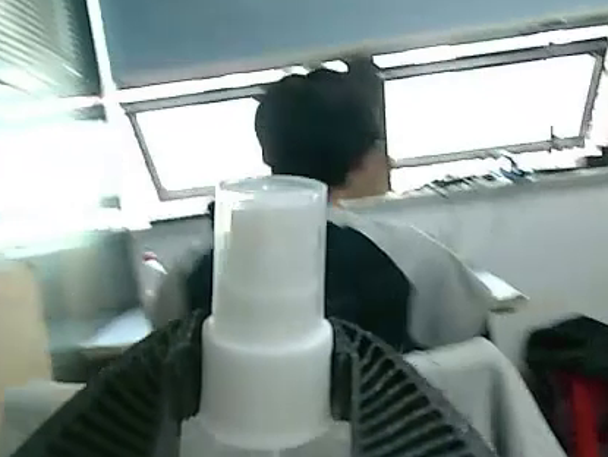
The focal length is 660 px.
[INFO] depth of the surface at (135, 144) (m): 2.06
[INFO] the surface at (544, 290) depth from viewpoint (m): 1.92
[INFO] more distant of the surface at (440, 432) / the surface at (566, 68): surface at (566, 68)
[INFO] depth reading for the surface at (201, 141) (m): 2.06
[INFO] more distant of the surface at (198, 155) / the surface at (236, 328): surface at (198, 155)
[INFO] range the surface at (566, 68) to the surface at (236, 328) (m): 2.04
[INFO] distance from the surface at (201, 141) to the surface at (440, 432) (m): 2.01
